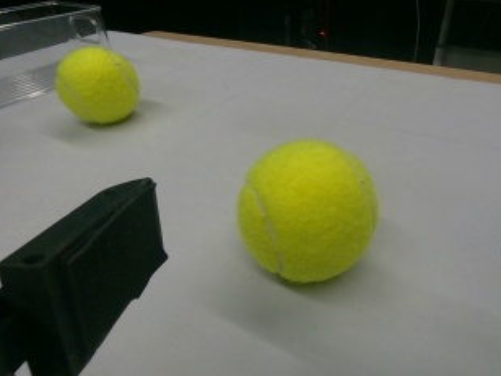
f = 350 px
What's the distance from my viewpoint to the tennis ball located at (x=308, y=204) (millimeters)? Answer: I'd estimate 138 mm.
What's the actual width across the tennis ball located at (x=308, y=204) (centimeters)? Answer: Approximately 6.0 cm.
